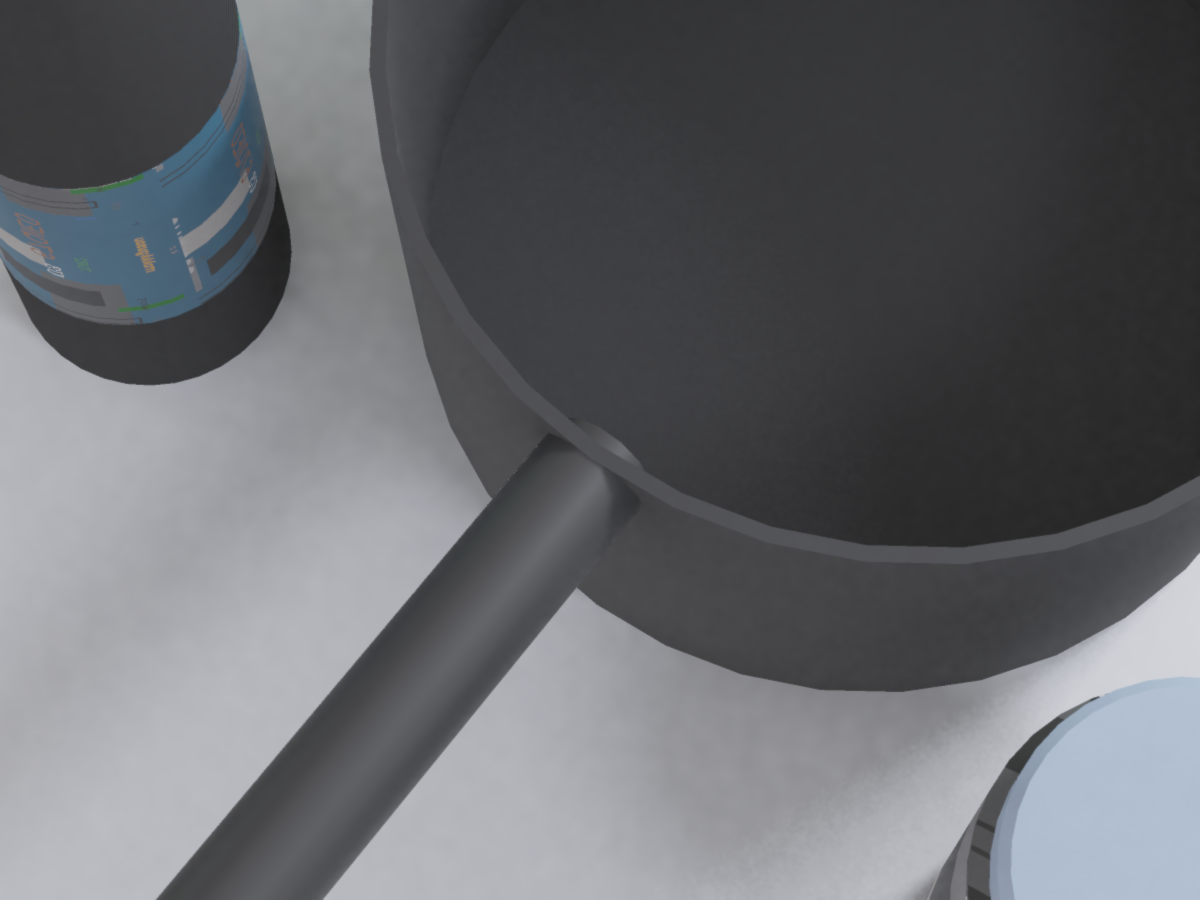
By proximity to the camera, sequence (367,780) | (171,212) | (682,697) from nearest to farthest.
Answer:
(367,780)
(171,212)
(682,697)

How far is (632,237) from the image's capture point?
0.715 metres

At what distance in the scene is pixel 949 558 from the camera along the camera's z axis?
580 mm

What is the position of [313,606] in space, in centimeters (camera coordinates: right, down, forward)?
(-6.0, 3.3, 69.5)

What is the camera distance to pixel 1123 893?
0.542 m

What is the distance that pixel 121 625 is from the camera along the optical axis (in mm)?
693

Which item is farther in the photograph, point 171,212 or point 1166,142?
point 1166,142

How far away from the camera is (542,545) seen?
1.893ft

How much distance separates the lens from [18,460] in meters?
0.704

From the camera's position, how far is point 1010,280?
0.713 m

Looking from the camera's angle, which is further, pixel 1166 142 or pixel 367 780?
pixel 1166 142

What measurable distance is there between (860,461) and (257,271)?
0.133 metres

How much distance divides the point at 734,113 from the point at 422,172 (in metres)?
0.075

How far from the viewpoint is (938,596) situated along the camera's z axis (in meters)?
0.604

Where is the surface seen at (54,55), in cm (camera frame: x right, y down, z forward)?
(-9.2, -6.7, 56.0)

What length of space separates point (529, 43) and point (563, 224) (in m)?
0.043

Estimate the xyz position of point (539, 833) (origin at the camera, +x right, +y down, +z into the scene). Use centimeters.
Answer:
(-1.2, 7.9, 68.1)

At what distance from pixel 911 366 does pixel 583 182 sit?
0.268ft

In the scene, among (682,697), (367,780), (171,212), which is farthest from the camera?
(682,697)

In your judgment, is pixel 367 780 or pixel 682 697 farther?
pixel 682 697

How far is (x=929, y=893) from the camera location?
651 millimetres

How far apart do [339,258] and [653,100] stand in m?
0.077

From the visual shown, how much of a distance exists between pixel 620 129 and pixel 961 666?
0.142 metres
